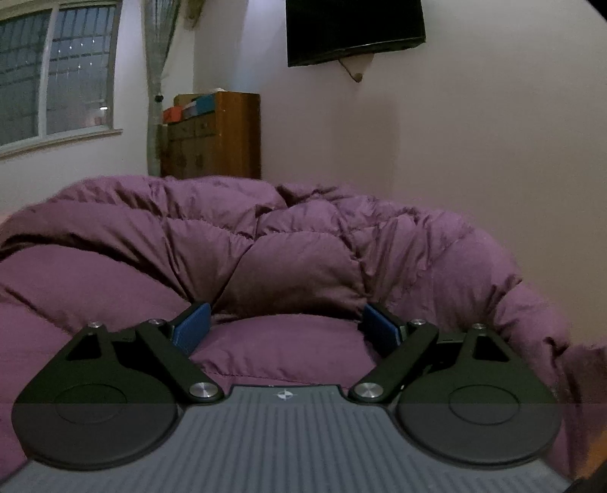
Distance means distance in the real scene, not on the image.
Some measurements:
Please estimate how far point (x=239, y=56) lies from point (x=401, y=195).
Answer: Around 1.283 m.
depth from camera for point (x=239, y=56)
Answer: Around 1.349 m.
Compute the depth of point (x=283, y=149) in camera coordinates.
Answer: Around 1.286 m.
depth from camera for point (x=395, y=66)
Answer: Around 0.765 m.
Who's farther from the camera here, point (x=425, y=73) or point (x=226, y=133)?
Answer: Point (x=226, y=133).
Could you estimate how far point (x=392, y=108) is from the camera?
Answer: Around 0.834 m.
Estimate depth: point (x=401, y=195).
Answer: Around 0.910 m.
